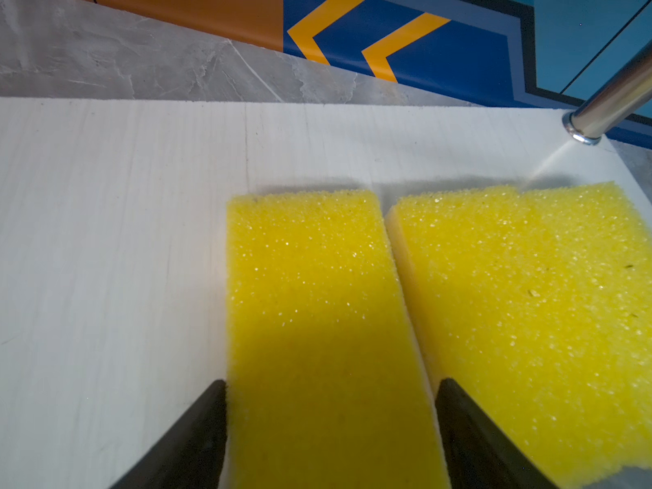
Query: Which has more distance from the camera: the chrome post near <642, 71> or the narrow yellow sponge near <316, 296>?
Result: The chrome post.
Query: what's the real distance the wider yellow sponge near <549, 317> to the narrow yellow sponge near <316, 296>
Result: Roughly 0.100 m.
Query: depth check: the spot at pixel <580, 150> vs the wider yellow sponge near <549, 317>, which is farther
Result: The spot at pixel <580, 150>.
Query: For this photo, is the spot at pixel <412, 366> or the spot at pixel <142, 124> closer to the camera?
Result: The spot at pixel <412, 366>.
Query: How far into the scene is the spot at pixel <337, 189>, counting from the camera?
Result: Roughly 0.150 m.
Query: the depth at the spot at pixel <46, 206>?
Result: Roughly 0.126 m.
